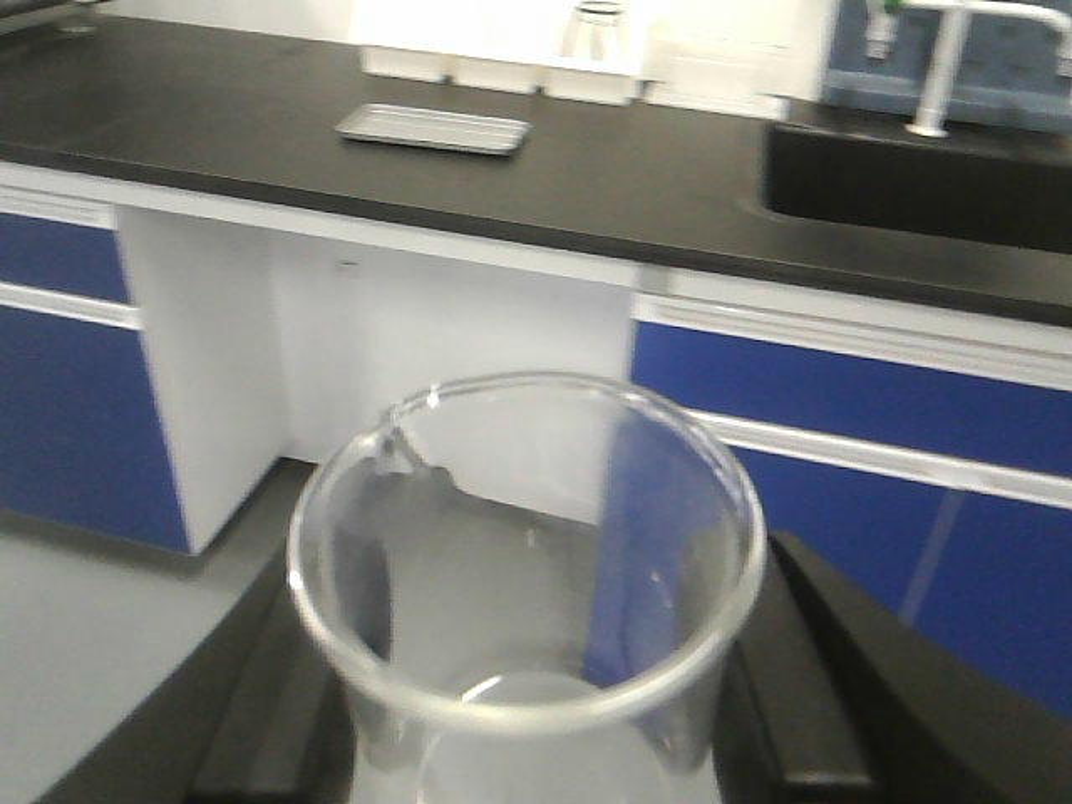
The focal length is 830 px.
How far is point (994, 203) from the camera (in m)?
1.254
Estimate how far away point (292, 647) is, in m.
0.088
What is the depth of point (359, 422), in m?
1.582
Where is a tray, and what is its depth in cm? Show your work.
Location: (432, 128)
Edge pixels: (345, 119), (523, 139)
Size in the image = √((523 − 345)² + (139 − 119)²) = 179 px
Physical size ≈ 25.2 cm
Depth = focal length × physical size / size in the image = 830 × 25.2 / 179 = 116.8 cm
